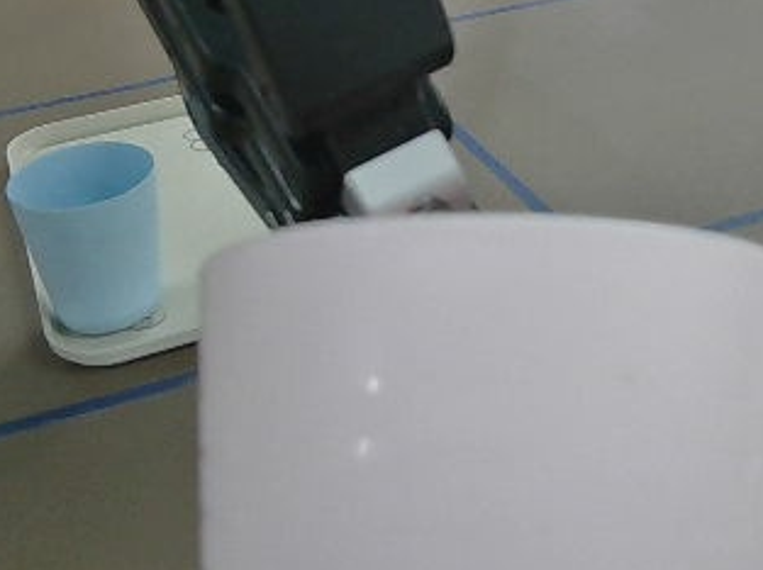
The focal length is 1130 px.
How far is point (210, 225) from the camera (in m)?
0.703
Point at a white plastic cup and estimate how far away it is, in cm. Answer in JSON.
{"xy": [500, 478], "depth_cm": 11.1}
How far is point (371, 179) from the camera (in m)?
0.209
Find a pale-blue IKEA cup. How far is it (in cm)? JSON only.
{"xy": [110, 218], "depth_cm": 57.5}
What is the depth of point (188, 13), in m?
0.219
